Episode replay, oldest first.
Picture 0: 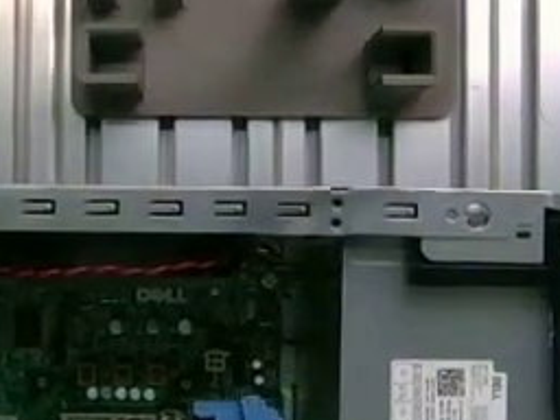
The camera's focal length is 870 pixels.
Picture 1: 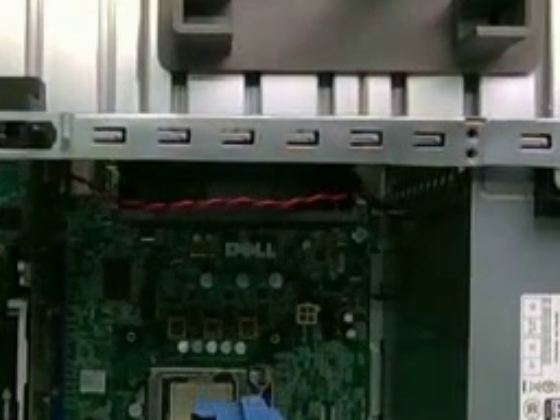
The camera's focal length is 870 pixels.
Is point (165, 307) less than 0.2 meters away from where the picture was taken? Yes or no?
No.
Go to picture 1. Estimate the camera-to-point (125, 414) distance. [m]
0.440 meters.
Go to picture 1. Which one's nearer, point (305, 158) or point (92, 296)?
Point (305, 158).
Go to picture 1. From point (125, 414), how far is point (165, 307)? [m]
0.059 meters.
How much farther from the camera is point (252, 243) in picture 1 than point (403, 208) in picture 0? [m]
0.145 meters.
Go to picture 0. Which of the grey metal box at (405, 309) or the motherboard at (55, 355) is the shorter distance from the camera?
The grey metal box.
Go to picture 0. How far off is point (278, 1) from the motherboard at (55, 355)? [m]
0.222 meters.
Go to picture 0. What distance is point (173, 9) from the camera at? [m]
0.463 meters.
